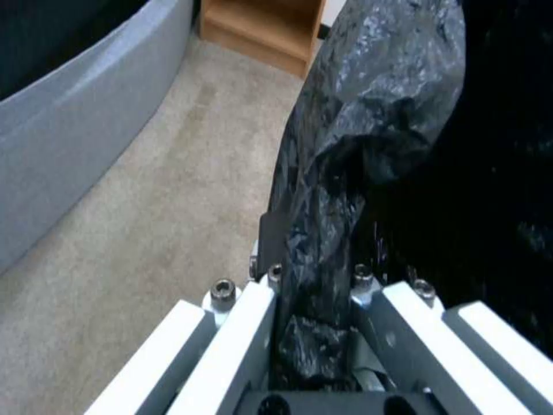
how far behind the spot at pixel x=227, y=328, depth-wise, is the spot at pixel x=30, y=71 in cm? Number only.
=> 35
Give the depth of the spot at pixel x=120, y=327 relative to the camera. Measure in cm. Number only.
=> 47
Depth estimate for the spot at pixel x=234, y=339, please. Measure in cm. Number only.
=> 7
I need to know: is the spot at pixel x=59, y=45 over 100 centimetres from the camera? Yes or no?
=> no
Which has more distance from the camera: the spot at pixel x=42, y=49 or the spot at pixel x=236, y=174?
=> spot at pixel x=236, y=174
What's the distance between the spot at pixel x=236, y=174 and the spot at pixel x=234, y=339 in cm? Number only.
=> 65
